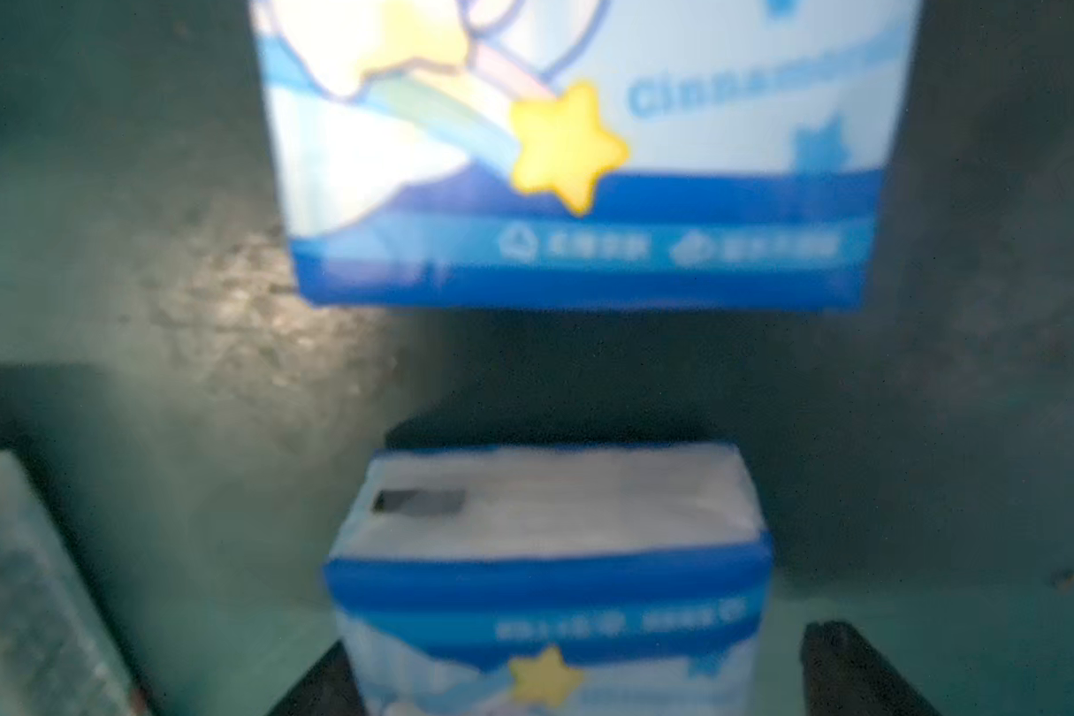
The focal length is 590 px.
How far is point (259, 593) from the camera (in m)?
0.10
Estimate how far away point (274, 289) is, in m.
0.08
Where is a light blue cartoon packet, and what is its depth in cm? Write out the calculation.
Location: (544, 582)
Opposite edges: (353, 669), (751, 669)
Apparent size = 751 − 353 = 398 px
Actual size ≈ 4.8 cm
Distance = focal length × actual size ÷ apparent size = 590 × 4.8 ÷ 398 = 7.1 cm
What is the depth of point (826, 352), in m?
0.08
